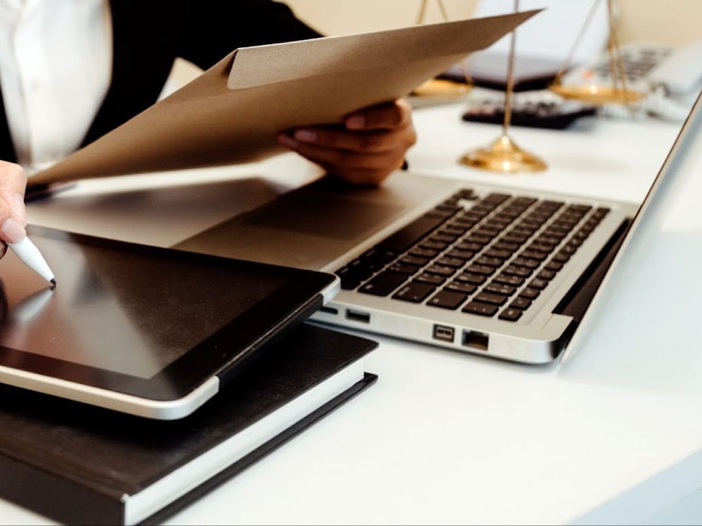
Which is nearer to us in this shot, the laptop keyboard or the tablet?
tablet
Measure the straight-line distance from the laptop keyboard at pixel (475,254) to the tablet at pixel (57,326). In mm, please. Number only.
250
